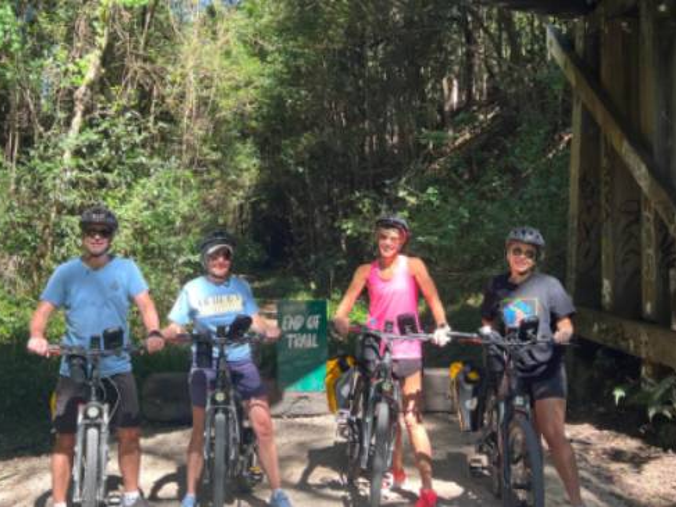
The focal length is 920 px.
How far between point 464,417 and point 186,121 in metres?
13.3

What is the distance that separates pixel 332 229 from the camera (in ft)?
66.5

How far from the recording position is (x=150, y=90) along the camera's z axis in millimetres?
17868

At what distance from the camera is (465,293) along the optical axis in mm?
14385

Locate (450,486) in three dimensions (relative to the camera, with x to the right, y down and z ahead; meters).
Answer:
(0.77, 1.60, 6.33)

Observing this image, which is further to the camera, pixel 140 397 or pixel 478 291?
pixel 478 291

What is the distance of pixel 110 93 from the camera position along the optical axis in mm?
17287

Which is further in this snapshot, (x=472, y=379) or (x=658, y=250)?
(x=658, y=250)

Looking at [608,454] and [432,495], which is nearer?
[432,495]

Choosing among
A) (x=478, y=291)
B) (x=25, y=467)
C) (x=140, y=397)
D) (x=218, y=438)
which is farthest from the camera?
(x=478, y=291)

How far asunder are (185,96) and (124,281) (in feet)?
43.8

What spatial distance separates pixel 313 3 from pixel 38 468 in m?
12.9

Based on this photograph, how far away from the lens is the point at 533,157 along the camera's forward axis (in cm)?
1467

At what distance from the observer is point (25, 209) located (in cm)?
1518

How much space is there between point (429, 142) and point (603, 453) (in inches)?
384

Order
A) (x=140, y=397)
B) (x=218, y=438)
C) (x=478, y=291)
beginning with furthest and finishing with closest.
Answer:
(x=478, y=291)
(x=140, y=397)
(x=218, y=438)

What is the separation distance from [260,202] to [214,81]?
4.09 meters

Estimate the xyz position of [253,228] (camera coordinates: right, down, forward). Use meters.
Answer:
(-2.08, -0.61, 22.46)

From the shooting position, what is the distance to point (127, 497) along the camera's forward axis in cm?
541

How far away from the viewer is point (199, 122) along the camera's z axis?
18.3m

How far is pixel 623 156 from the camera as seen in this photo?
25.6ft

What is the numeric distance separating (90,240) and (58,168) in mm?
10629

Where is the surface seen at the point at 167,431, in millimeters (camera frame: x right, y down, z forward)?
(-1495, 1556, 8006)
